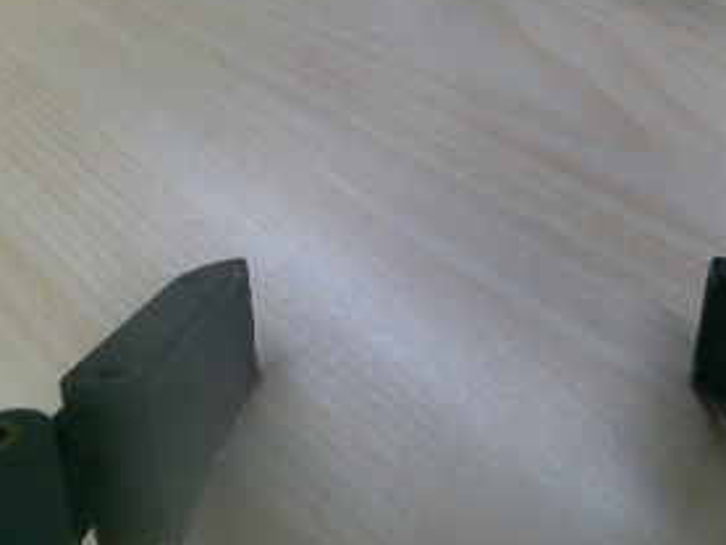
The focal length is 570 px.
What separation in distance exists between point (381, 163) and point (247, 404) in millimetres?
57

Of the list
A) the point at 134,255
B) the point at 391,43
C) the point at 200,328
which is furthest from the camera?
the point at 391,43

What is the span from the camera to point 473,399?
100 mm

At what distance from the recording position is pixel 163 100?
140mm

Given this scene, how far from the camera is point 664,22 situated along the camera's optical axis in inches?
5.38

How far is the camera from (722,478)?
0.089m

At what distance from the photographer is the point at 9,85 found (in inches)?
5.80

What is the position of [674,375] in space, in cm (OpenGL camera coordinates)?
(5.6, -1.9, -9.7)

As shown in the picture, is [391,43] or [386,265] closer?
[386,265]

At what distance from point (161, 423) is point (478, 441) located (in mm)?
53

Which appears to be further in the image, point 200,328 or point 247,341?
point 247,341

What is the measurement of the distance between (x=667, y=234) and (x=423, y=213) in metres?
0.050

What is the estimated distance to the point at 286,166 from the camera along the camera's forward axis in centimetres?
12.7

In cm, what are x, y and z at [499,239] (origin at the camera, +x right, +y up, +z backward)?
(2.8, 0.7, -11.3)

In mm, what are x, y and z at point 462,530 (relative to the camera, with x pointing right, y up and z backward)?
(16, -41, -90)

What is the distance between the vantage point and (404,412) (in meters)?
0.100

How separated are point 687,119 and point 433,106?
5.9 centimetres

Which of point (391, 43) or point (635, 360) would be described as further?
point (391, 43)

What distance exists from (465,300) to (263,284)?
3.9 centimetres

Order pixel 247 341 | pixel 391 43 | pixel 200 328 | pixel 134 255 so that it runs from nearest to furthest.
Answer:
pixel 200 328 → pixel 247 341 → pixel 134 255 → pixel 391 43

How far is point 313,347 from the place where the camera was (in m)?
0.107

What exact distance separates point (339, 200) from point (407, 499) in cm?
6.1

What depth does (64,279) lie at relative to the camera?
120 mm
